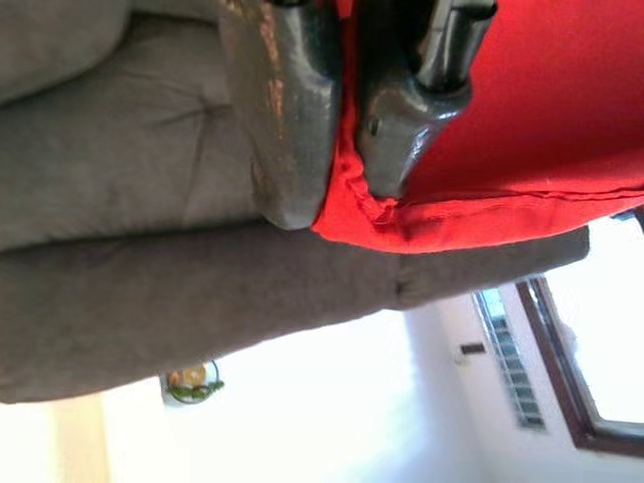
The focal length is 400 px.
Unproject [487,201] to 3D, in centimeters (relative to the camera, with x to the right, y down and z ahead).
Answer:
(3.6, -0.8, 8.7)

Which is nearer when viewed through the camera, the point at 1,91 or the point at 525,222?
the point at 525,222

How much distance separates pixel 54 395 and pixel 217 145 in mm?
437

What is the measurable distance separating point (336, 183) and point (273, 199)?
0.01 meters

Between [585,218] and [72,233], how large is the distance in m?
0.62

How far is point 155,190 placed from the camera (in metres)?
0.59

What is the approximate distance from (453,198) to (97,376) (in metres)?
0.62

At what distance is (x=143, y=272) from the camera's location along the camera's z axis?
1.882ft

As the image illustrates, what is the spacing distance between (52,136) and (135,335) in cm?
29.3

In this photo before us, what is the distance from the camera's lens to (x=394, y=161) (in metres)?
0.06

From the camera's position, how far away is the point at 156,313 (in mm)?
574

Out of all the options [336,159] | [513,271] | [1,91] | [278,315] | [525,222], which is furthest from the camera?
[513,271]

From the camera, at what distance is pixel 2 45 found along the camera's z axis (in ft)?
1.46

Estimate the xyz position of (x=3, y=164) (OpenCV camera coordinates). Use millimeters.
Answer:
(-419, -99, 513)

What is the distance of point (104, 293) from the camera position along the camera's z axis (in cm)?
54.9

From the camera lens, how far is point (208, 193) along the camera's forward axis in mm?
634

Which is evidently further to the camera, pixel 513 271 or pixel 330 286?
pixel 513 271

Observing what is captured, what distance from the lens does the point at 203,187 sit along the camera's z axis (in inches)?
24.74

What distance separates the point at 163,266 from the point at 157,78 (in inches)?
10.88

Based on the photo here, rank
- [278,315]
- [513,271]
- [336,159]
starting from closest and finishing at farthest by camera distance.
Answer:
[336,159] → [278,315] → [513,271]

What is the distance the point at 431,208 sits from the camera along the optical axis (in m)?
0.08

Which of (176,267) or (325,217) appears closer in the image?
(325,217)

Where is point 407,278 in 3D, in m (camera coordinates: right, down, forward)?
(0.173, 0.080, 0.835)
